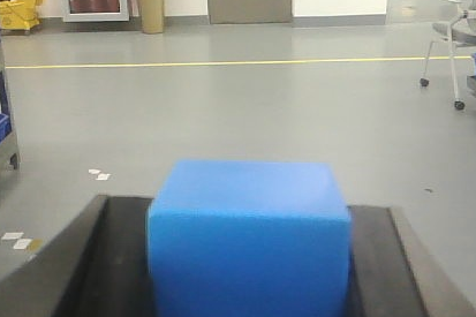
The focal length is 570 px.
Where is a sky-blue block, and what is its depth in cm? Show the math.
Pixel: (249, 236)
Edges: (152, 276), (347, 281)
Size in pixels = √((347 - 152)² + (281 - 276)²) = 195 px
Physical size ≈ 3.1 cm
Depth = focal length · physical size / size in pixels = 570 · 3.1 / 195 = 9.1 cm
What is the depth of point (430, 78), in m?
3.758
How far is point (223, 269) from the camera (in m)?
0.091
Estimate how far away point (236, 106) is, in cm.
339.0
